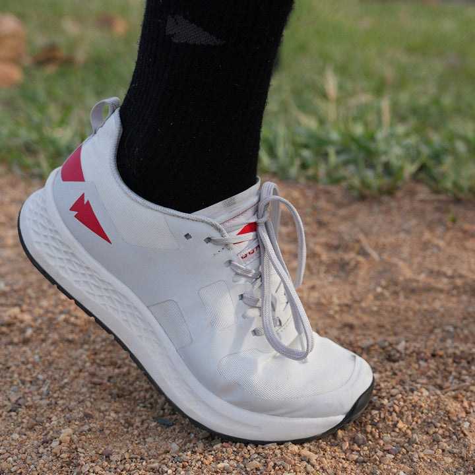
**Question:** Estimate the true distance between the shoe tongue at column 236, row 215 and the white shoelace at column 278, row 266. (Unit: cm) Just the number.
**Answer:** 5

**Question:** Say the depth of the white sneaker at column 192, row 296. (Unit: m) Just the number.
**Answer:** 0.63

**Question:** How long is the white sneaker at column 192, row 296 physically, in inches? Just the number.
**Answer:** 11

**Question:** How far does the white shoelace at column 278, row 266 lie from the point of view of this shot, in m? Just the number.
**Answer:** 0.64

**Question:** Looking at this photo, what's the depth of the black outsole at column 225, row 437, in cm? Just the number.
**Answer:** 62

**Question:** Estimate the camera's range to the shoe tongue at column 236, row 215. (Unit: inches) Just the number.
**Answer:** 25

